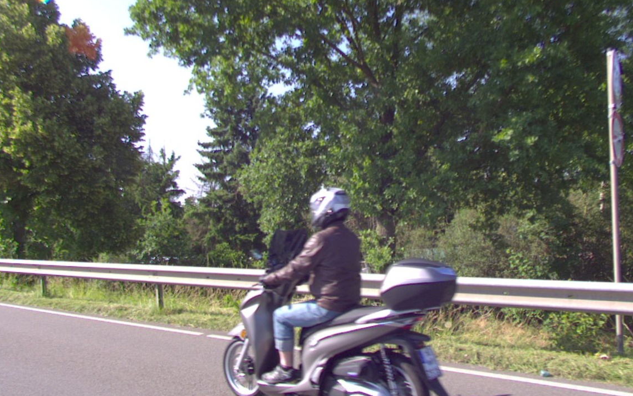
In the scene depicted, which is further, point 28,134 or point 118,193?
point 118,193

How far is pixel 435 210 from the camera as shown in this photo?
8875 millimetres

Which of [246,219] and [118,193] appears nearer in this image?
[118,193]

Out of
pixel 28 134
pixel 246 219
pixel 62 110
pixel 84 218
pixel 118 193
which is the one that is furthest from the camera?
pixel 246 219

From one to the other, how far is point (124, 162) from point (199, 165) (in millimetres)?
22429

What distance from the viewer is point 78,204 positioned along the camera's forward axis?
17462 millimetres

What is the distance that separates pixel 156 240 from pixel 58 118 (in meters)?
11.9

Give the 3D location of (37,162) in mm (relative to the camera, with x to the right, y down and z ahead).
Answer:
(-8116, -979, 16184)

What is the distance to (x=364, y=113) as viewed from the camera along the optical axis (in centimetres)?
1006

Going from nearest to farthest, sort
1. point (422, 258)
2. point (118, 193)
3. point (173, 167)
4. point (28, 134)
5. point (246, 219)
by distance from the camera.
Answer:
point (422, 258), point (28, 134), point (118, 193), point (246, 219), point (173, 167)

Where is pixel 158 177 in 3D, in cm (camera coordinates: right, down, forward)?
(-1297, -161, 4564)

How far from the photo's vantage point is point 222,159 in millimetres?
42182

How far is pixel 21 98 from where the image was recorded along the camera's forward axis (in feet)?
52.5

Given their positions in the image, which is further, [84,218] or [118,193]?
[118,193]

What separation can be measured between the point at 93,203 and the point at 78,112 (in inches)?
112

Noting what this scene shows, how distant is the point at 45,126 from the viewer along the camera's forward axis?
52.6 ft

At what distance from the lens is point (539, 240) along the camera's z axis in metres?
16.1

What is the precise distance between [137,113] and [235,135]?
20.6 m

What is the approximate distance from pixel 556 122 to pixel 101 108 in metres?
14.9

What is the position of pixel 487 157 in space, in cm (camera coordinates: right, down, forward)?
(298, -68, 973)

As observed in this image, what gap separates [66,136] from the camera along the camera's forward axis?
16067 millimetres

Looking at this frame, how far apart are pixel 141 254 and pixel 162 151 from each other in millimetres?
20464

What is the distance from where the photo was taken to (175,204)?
147 ft
